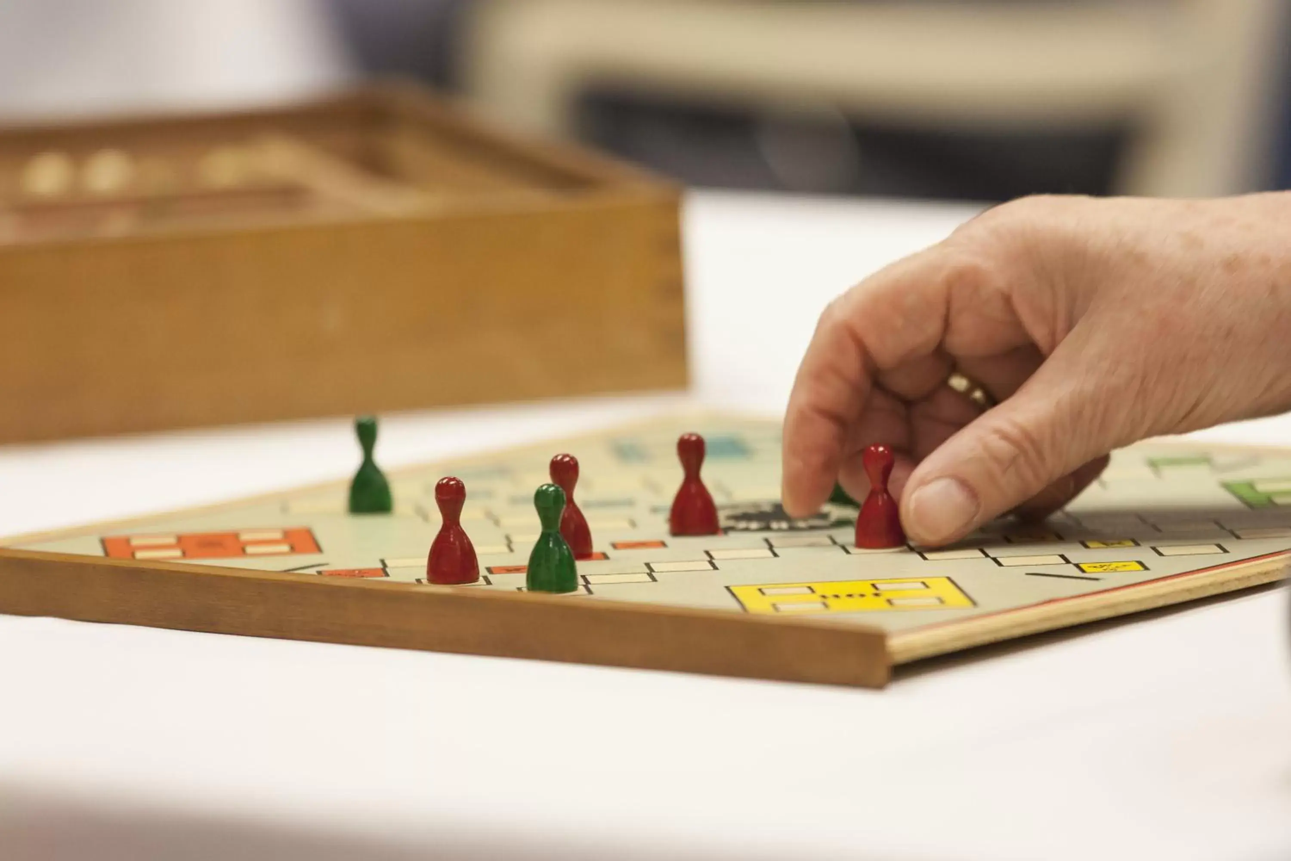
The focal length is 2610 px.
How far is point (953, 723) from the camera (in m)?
0.585
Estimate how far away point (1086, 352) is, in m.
0.666
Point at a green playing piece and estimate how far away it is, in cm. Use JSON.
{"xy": [550, 547], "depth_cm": 63.4}
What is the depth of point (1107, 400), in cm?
66.6
